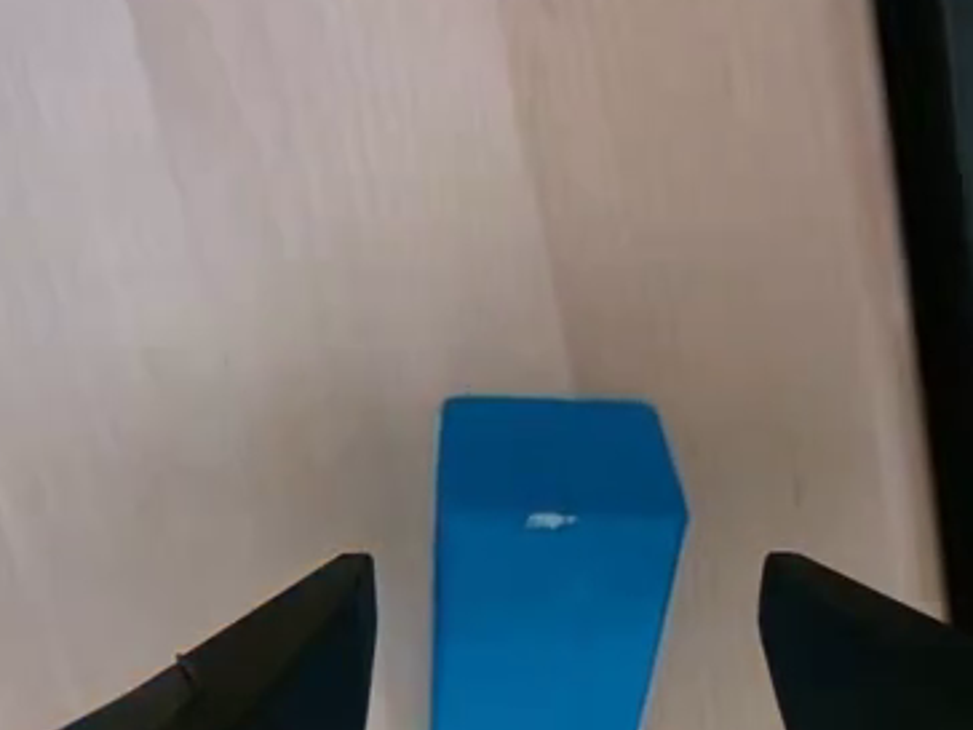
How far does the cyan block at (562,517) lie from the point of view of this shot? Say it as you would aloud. four inches
